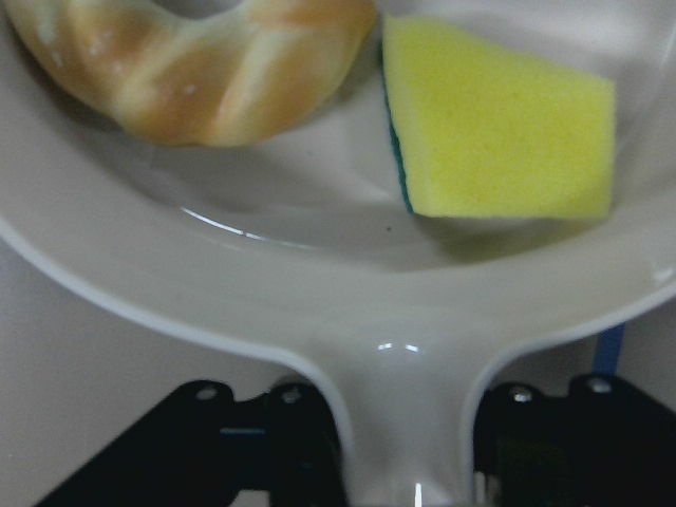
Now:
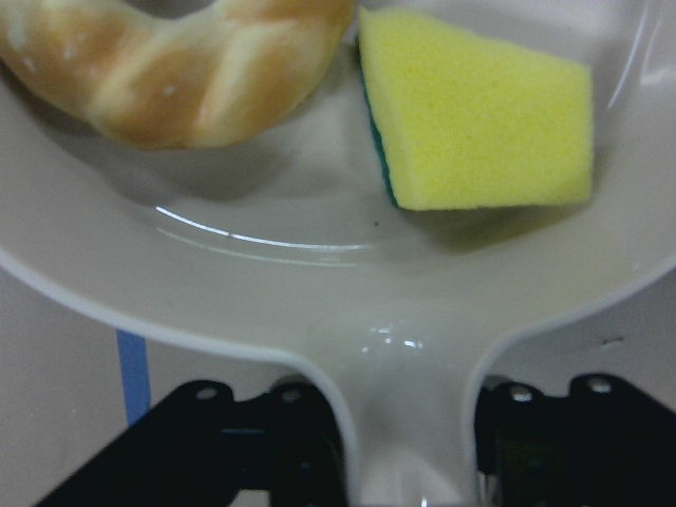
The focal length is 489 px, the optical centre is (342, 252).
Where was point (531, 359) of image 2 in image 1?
out of view
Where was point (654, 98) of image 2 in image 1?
out of view
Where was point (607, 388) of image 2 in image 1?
on the gripper
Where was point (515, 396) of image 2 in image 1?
on the gripper
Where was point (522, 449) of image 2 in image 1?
on the gripper
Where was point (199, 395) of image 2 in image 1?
on the gripper
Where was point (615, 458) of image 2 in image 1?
on the gripper
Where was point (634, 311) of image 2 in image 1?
out of view
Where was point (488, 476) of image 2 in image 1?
on the gripper
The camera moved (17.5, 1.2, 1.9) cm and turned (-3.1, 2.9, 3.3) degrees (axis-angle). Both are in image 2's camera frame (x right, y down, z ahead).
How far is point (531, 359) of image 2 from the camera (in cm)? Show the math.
Match in image 1: out of view, so can't triangulate
Depth ≈ 18.8 cm
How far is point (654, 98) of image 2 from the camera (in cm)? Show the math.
Match in image 1: out of view, so can't triangulate
Depth ≈ 17.5 cm
